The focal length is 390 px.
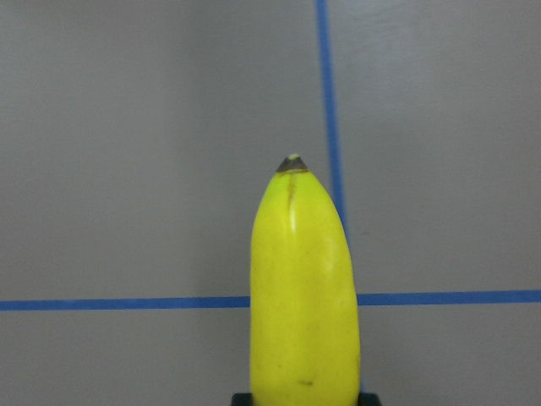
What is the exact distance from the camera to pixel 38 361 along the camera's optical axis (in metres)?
0.377

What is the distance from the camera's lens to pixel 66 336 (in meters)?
0.374

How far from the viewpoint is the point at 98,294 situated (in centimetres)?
37.2

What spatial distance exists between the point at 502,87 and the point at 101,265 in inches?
15.61

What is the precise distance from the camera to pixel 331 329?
12.9 cm

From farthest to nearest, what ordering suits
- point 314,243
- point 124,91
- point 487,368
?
point 124,91 → point 487,368 → point 314,243

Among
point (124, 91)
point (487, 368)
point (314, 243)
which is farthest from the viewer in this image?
point (124, 91)

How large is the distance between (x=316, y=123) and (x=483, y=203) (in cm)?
15.9

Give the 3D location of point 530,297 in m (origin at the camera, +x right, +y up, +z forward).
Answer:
(0.216, -0.080, 0.323)

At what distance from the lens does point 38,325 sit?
37.9cm

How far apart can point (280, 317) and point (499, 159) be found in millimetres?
285

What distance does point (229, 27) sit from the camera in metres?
0.366

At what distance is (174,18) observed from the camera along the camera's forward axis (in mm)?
374

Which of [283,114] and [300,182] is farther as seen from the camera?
[283,114]

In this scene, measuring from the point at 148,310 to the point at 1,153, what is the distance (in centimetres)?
21.9

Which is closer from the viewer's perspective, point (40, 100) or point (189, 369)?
point (189, 369)

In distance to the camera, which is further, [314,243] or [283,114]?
[283,114]

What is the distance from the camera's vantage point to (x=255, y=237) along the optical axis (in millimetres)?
150

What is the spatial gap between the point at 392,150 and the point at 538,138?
4.72 inches

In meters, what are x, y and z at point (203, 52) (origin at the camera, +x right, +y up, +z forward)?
(-0.064, 0.141, 0.369)

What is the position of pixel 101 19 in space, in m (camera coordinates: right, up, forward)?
(-0.167, 0.180, 0.383)

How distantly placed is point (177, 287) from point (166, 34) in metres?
0.241

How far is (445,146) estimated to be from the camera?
13.28 inches
